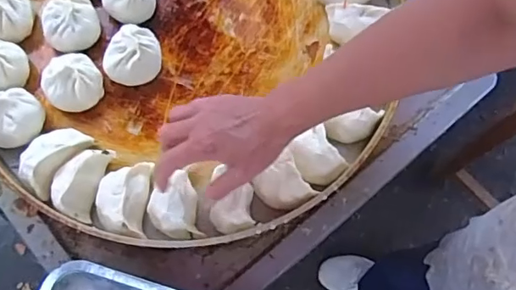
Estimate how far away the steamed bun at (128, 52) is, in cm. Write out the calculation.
Endpoints: (132, 24), (132, 87)
True size ≈ 7.7 cm
Size in pixels = 87 - 24 = 63 px
Focal length ≈ 520 px
Distance = focal length × true size / size in pixels = 520 × 7.7 / 63 = 63.6 cm
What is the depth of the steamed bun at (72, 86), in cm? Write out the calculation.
Endpoints: (40, 83), (103, 83)
True size ≈ 7.6 cm
Size in pixels = 103 - 40 = 63 px
Distance = focal length × true size / size in pixels = 520 × 7.6 / 63 = 62.7 cm
